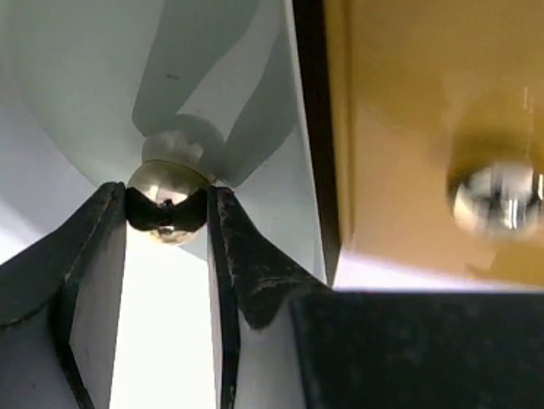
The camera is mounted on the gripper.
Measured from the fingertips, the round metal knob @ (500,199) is 0.080 meters away.
